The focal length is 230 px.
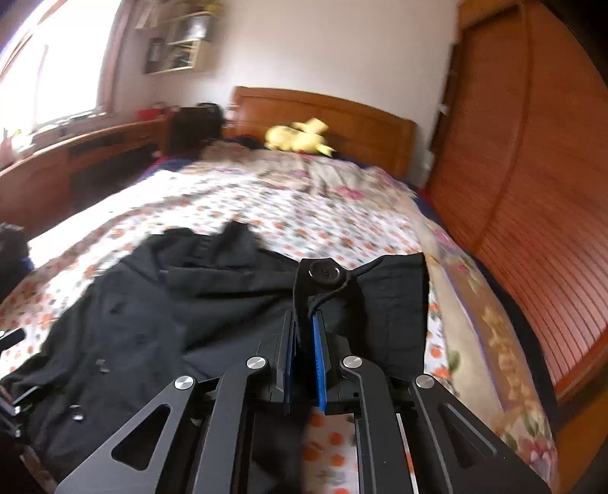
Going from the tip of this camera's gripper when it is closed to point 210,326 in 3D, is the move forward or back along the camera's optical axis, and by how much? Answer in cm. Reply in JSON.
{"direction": "forward", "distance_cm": 22.0}

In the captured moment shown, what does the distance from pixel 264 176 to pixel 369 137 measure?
0.952m

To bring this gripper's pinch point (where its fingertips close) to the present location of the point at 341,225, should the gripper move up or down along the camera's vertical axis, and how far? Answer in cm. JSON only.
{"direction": "up", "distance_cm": 14.3}

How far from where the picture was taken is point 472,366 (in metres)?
0.322

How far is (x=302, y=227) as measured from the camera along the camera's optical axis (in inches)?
28.17

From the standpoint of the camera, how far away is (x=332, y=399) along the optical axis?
0.060 m

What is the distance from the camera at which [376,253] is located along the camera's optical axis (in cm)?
65.6

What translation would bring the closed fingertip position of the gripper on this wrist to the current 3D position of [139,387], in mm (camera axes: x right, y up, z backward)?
(-224, -137, -90)

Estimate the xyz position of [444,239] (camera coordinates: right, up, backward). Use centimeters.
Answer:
(48.7, 6.5, -70.9)

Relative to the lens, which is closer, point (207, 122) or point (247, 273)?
point (247, 273)

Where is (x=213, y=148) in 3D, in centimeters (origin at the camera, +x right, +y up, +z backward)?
(-61.7, 74.1, -136.5)

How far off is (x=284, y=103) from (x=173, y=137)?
2.946 feet

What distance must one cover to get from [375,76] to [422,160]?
80.3 centimetres

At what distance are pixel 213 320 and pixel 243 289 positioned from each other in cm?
9.0

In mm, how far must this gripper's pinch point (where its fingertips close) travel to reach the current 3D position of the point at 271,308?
287

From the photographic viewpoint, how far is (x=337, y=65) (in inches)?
53.24

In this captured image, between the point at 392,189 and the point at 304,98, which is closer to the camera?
the point at 392,189

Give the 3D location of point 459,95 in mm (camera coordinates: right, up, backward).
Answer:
(984, 1035, -957)

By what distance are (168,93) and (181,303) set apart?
90.70 inches

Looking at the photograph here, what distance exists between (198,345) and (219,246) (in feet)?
0.856

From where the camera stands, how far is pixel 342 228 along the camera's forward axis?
751 mm

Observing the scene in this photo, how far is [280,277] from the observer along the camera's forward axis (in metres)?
0.465

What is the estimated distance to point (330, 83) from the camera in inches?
56.90

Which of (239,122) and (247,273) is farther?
(239,122)

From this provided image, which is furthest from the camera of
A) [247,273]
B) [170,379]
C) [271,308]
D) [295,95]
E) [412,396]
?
[295,95]

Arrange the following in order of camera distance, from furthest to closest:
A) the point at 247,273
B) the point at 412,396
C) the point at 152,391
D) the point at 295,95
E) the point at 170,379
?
the point at 295,95
the point at 247,273
the point at 170,379
the point at 152,391
the point at 412,396

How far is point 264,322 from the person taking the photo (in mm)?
378
